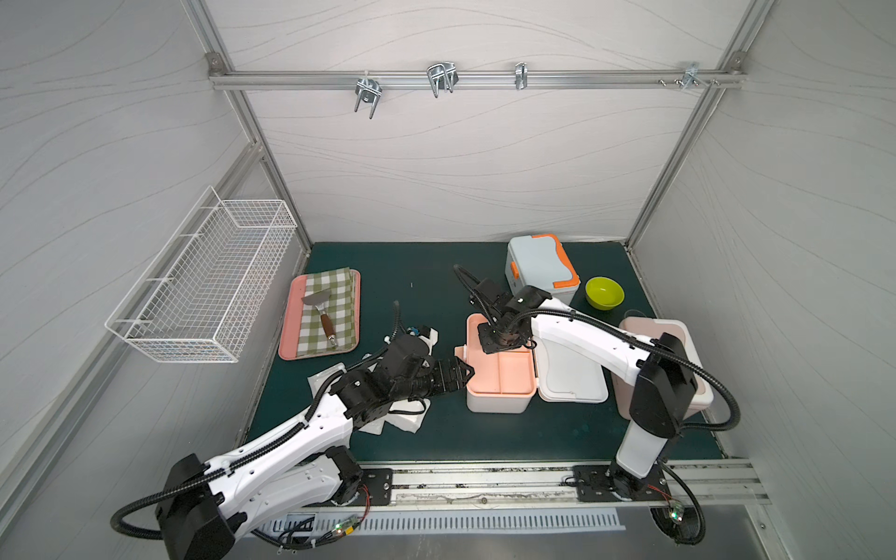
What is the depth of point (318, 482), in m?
0.596
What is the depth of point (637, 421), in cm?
50.4
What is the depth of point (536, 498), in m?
0.744
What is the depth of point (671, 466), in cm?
79.2
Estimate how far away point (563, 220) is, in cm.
120.0
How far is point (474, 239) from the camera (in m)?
1.262
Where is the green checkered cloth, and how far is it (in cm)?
(340, 307), 105.0 cm
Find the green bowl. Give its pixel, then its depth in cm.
(602, 292), 108.6 cm
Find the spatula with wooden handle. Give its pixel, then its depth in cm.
(323, 296), 108.2 cm
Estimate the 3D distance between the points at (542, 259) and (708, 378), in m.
0.597
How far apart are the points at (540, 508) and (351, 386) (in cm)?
50.8
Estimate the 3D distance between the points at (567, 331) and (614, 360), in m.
0.079
